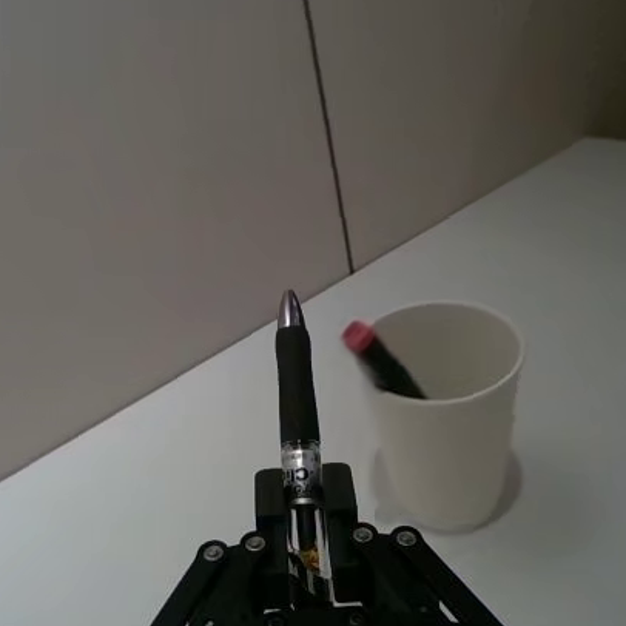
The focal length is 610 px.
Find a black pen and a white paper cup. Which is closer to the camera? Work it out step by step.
Black pen: pixel (298, 403), depth ~ 18.2 cm
White paper cup: pixel (446, 441), depth ~ 29.3 cm
Comparison: 18.2 < 29.3
Answer: black pen
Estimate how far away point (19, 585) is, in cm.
36.2
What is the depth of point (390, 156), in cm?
60.1
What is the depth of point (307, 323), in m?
0.55
